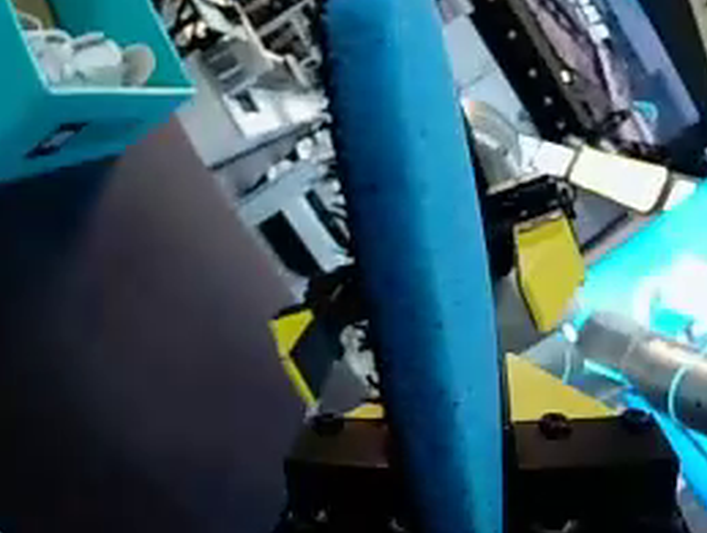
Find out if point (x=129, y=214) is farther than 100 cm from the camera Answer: no
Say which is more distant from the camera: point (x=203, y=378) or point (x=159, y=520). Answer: point (x=203, y=378)
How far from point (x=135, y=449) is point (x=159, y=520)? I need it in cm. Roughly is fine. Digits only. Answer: 6
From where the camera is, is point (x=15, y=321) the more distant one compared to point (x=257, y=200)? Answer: no
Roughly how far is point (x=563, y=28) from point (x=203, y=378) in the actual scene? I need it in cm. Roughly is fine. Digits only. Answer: 649
